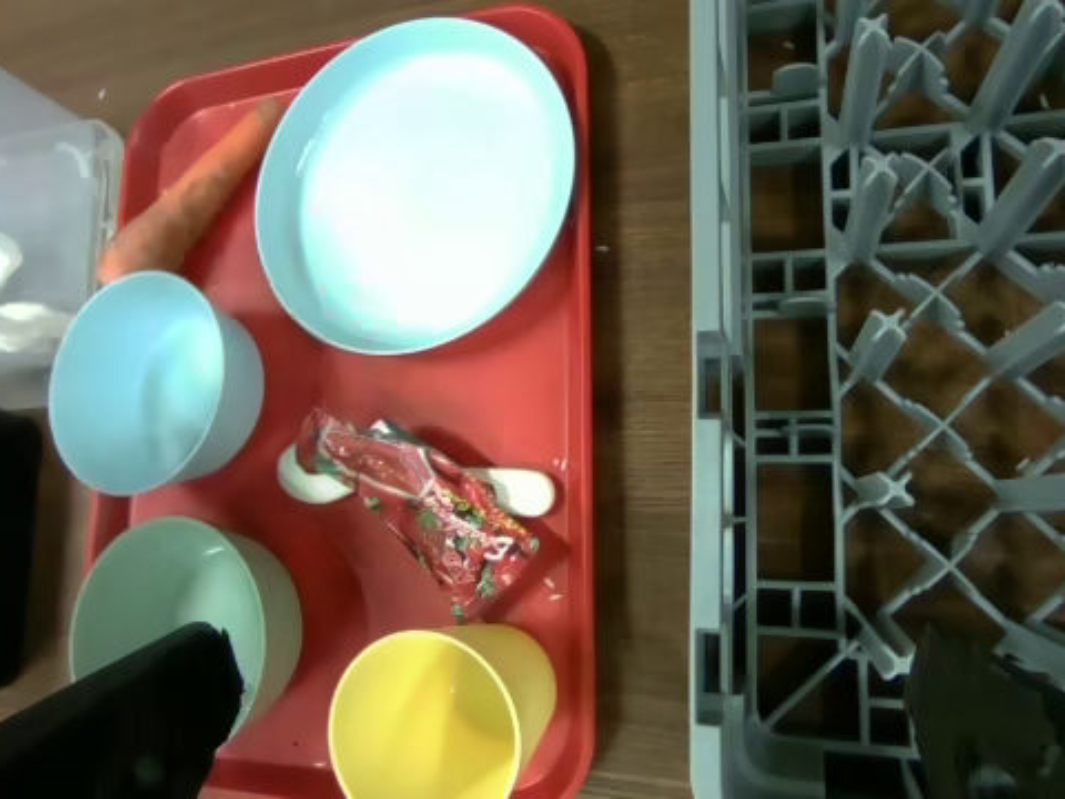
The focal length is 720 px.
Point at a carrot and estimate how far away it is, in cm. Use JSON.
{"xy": [187, 189], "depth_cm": 41.2}
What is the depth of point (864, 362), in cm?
26.6
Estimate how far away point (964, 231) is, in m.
0.298
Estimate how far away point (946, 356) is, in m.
0.307
